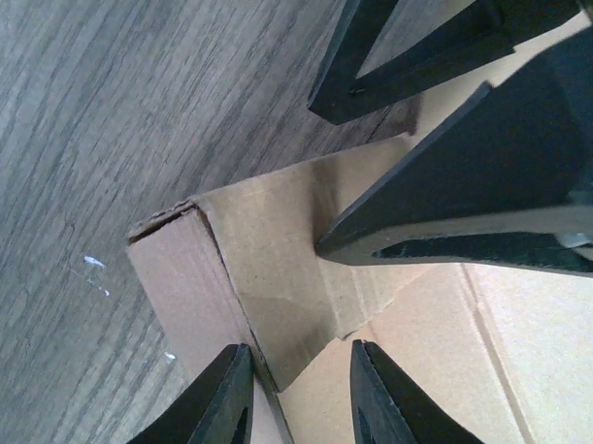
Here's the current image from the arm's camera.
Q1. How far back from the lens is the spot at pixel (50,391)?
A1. 20.5 cm.

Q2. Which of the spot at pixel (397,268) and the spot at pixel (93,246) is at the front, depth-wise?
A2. The spot at pixel (397,268).

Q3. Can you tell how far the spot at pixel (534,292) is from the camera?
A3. 17.9 cm.

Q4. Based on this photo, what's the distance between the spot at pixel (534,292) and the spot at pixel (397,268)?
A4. 9.4 cm.

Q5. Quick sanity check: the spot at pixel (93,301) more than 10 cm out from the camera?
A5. Yes.

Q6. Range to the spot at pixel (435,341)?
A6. 18.8 cm.

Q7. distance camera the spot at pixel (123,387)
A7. 20.1 cm.

